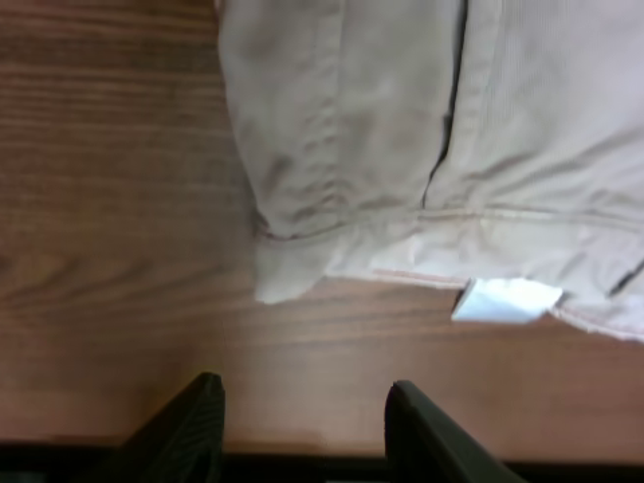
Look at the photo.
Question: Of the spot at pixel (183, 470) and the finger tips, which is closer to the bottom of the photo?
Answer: the spot at pixel (183, 470)

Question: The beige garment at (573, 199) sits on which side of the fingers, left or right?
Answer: right

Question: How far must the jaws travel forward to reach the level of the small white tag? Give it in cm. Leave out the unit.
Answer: 8.7

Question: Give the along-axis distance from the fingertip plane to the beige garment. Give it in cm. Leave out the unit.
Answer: 6.4

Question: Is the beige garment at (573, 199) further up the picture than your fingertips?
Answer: yes

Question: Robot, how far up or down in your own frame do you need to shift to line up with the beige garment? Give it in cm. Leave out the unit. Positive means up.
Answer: 2.3

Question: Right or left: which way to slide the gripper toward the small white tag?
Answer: right

